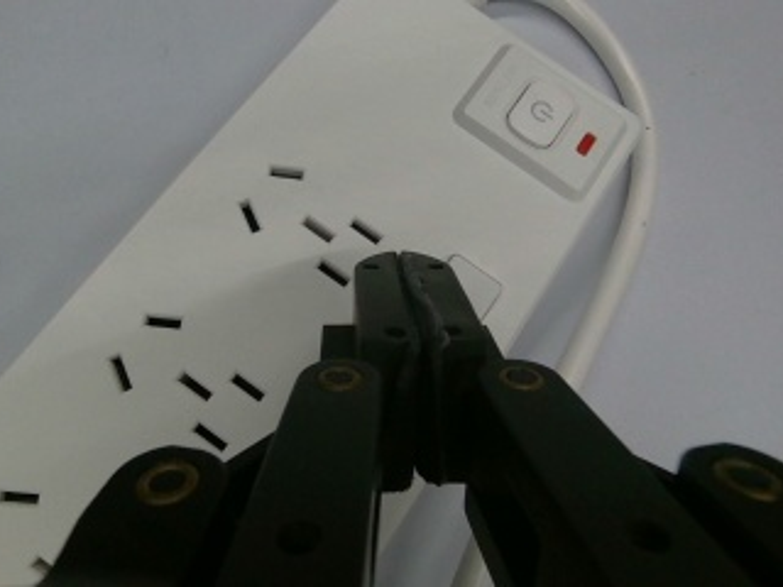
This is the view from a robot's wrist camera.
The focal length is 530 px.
Ignoring the half of the frame that the power button at (x=544, y=108) is missing from, which half remains to look at, left or right?
A) right
B) left
=> A
If you listed the objects in the order a Hebrew reader scans a line, which comes last, the power button at (x=544, y=108) or the power strip?
A) the power button
B) the power strip
=> B
